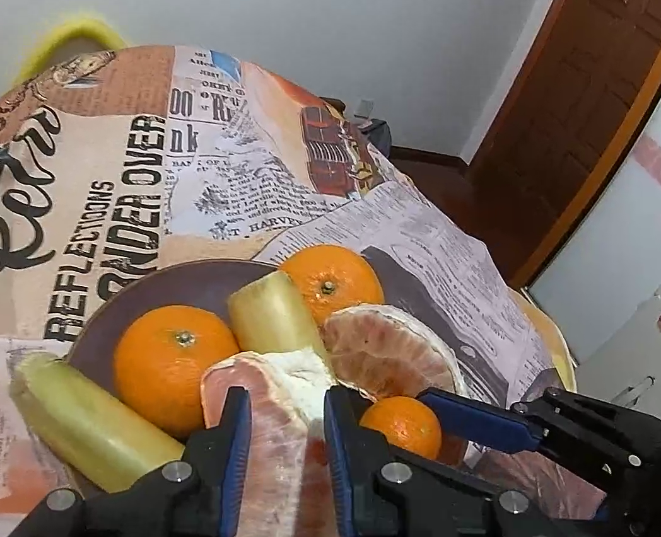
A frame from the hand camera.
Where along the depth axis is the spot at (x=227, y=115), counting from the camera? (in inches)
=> About 18.6 in from the camera.
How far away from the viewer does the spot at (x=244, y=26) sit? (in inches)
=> 47.9 in or so.
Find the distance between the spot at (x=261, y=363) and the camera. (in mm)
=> It's about 146 mm away.
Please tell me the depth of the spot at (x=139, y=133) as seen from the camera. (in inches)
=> It's about 15.1 in away.
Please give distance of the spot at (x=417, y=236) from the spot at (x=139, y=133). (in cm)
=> My estimate is 32.3 cm.
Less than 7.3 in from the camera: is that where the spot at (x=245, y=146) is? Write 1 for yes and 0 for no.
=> 0
